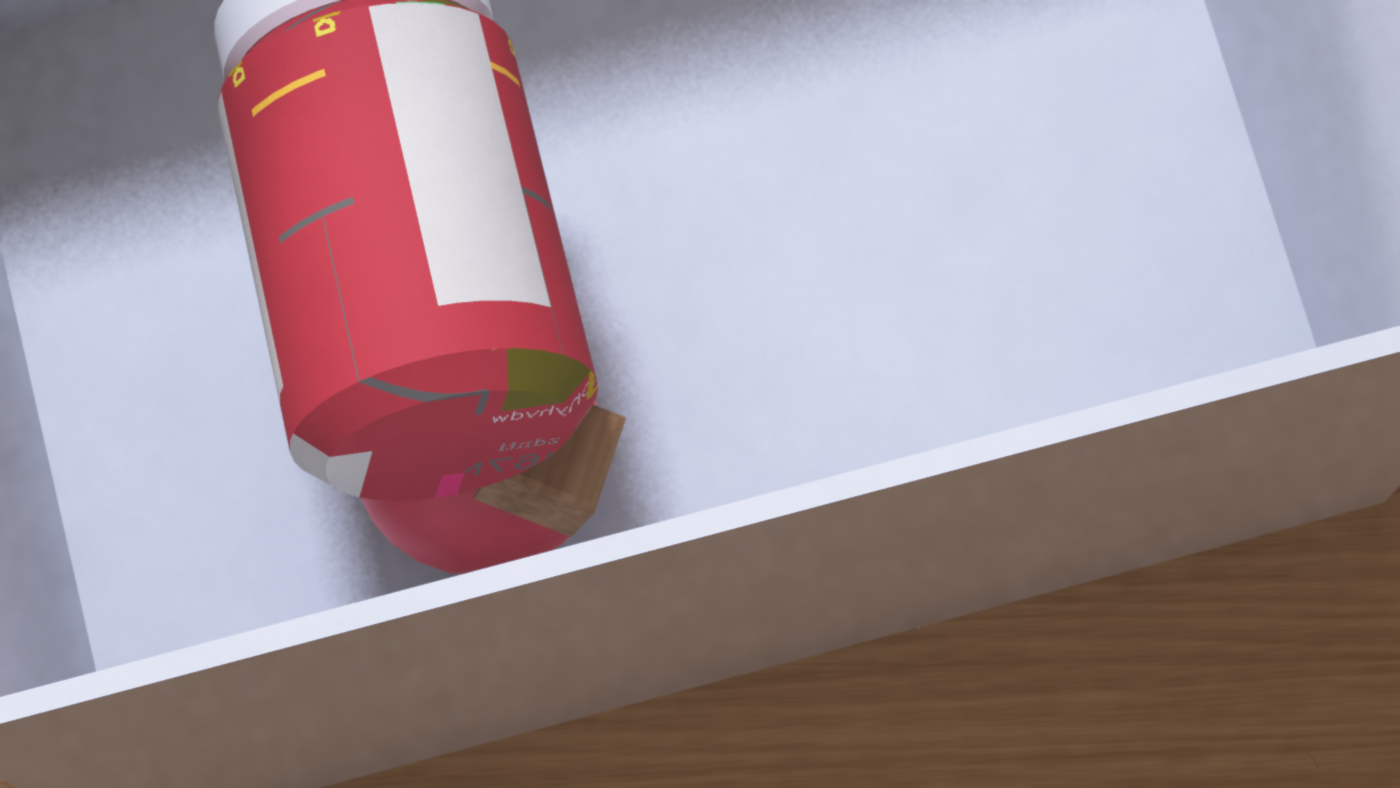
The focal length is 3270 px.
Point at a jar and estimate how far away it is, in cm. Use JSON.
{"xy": [400, 243], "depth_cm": 62.7}
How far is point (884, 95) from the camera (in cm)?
77.5
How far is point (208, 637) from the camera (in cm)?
74.7
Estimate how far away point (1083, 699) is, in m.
0.744
